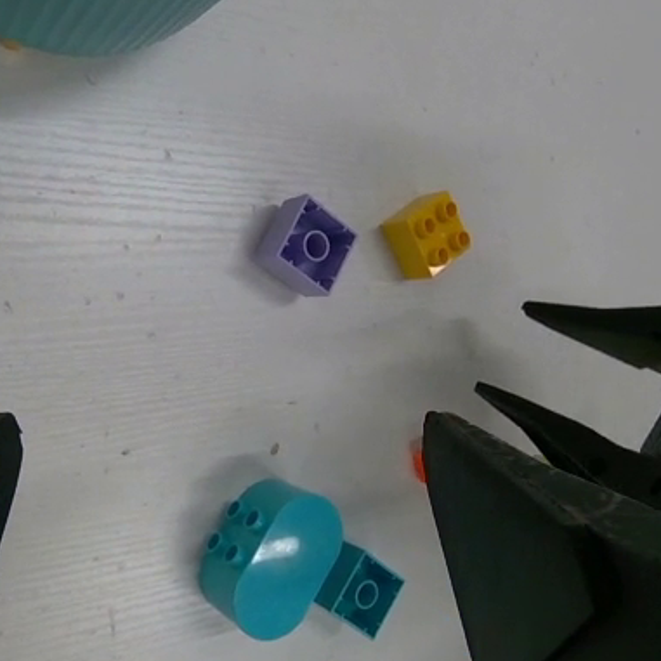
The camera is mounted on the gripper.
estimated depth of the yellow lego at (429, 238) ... 32.4 centimeters.
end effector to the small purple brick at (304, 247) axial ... 13.5 centimeters.
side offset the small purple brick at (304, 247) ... Right 3.3 centimeters.
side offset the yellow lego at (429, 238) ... Right 9.6 centimeters.
